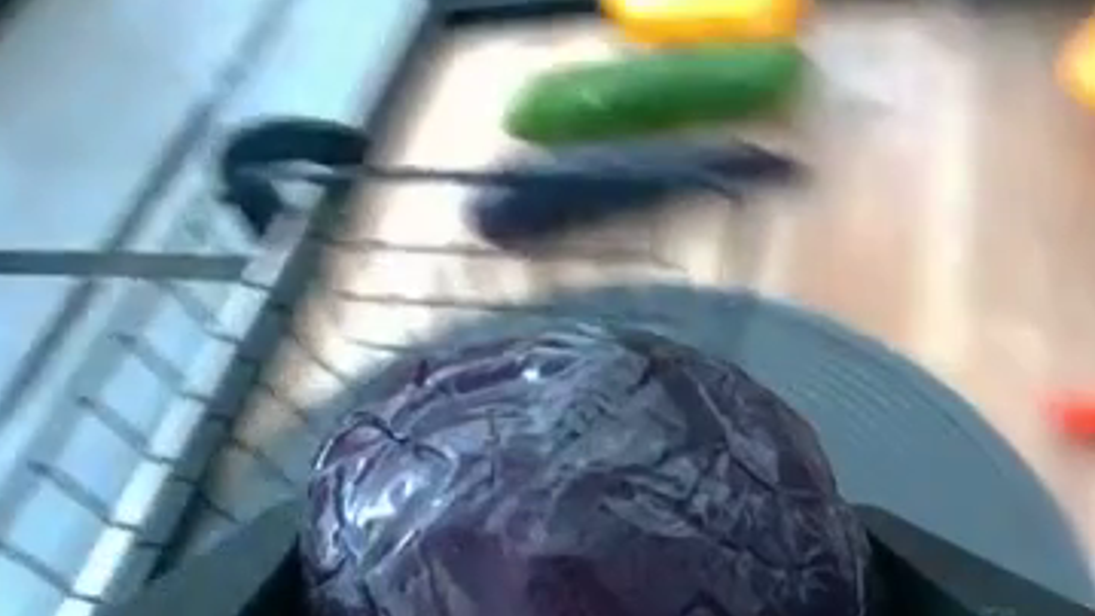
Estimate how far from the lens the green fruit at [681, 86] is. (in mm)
511
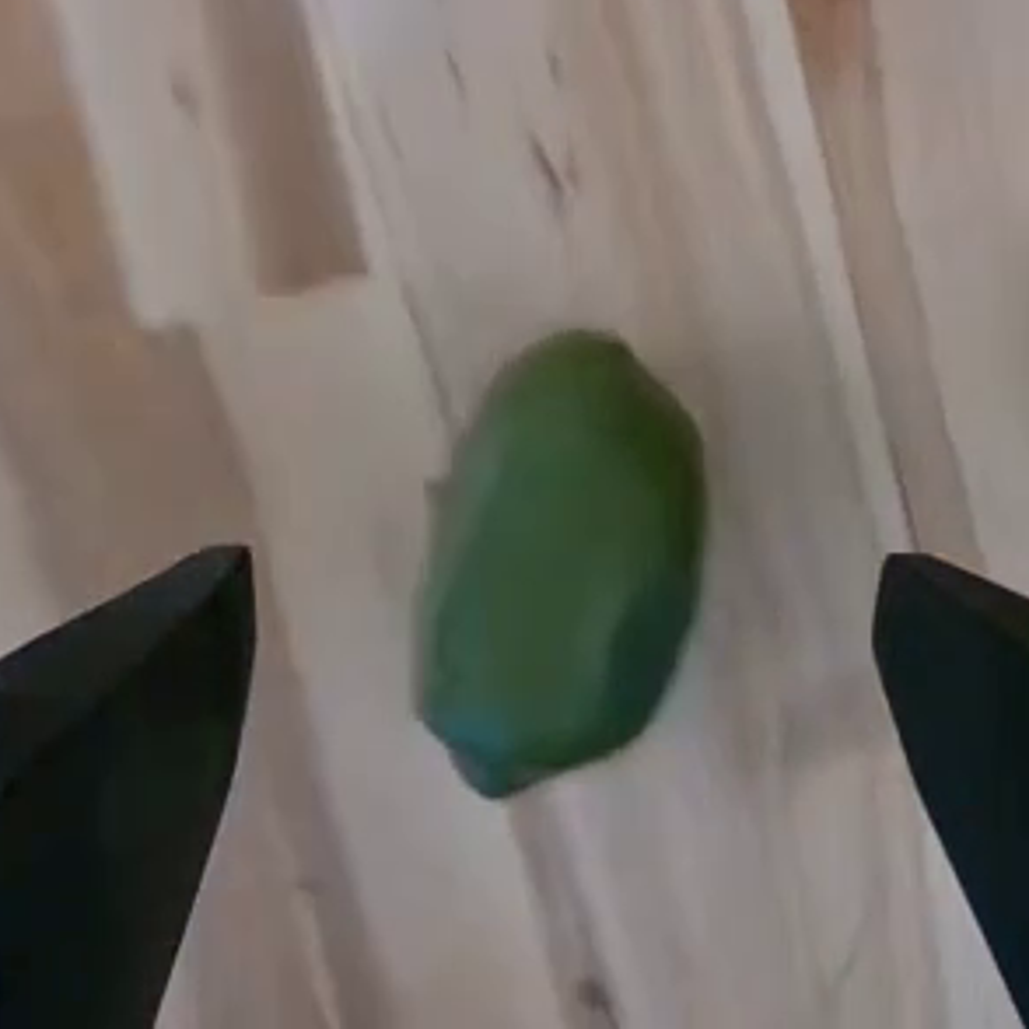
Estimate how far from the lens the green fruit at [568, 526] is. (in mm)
175
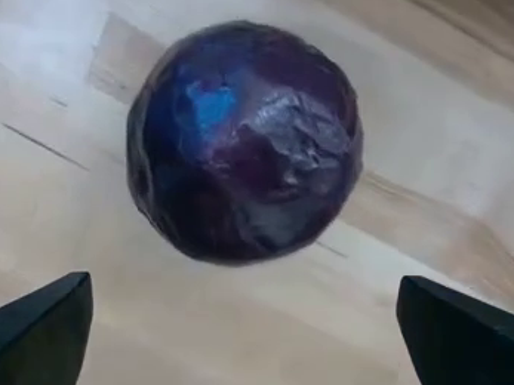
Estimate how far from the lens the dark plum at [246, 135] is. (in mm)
114
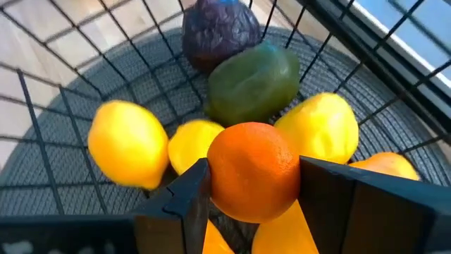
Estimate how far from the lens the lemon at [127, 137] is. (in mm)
151
